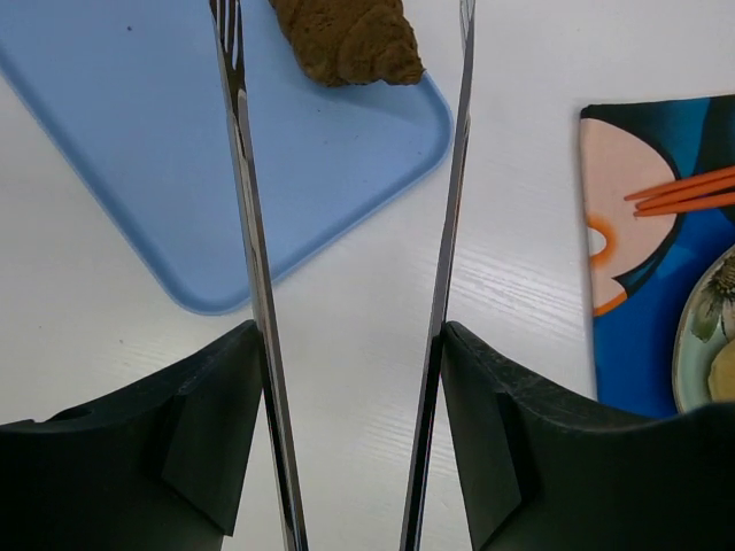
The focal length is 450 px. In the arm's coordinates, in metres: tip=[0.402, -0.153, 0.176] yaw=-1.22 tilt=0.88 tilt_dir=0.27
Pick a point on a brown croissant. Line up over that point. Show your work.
Brown croissant: at (346, 40)
Where the gripper would land: (340, 302)
Offset right in the picture ≈ 0.003 m
Offset up in the picture ≈ 0.151 m
Picture right, in the arm's axes = (cos(yaw), sin(yaw)) = (cos(-1.22), sin(-1.22)) = (0.344, -0.939)
Picture up, in the arm's axes = (-sin(yaw), cos(yaw)) = (0.939, 0.344)
Move = offset right × picture right + offset up × picture up = 0.003 × (0.344, -0.939) + 0.151 × (0.939, 0.344) = (0.143, 0.049) m
New position = tip + move = (0.402, -0.153) + (0.143, 0.049) = (0.545, -0.104) m
Distance to move = √(0.143² + 0.049²) = 0.151 m
Lined up already (within 0.02 m)? 0.151 ≥ 0.02, so no
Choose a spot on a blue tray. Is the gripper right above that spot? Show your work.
Blue tray: at (118, 77)
Where the gripper would land: (340, 302)
Offset right in the picture ≈ -0.142 m
Offset up in the picture ≈ 0.148 m
Picture right, in the arm's axes = (cos(yaw), sin(yaw)) = (cos(-1.22), sin(-1.22)) = (0.344, -0.939)
Picture up, in the arm's axes = (-sin(yaw), cos(yaw)) = (0.939, 0.344)
Move = offset right × picture right + offset up × picture up = -0.142 × (0.344, -0.939) + 0.148 × (0.939, 0.344) = (0.090, 0.184) m
New position = tip + move = (0.402, -0.153) + (0.090, 0.184) = (0.492, 0.031) m
Distance to move = √(0.090² + 0.184²) = 0.205 m
Lined up (within 0.02 m)? 0.205 ≥ 0.02, so no
